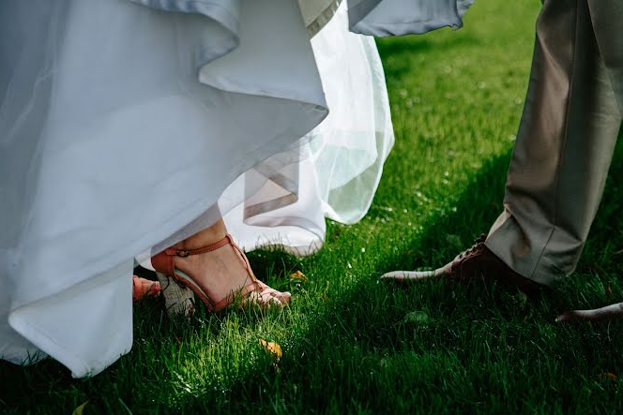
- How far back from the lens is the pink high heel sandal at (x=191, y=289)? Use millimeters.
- 1650 mm.
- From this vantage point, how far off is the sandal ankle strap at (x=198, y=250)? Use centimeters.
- 164.8 cm.
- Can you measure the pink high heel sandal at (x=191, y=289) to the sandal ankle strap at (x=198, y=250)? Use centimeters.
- 5.6 cm.
